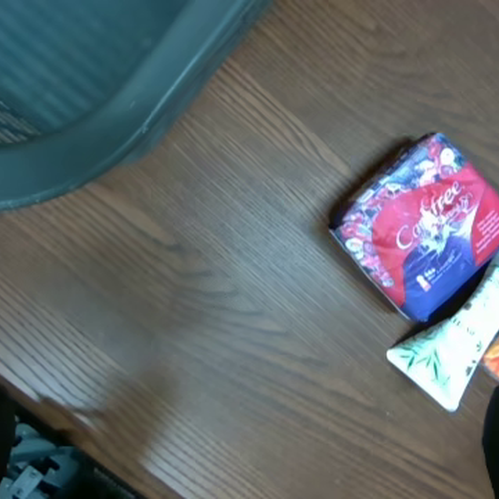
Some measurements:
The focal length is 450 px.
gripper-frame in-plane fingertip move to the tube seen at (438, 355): right by 0.177 meters / down by 0.190 meters
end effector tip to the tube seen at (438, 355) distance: 0.361 meters
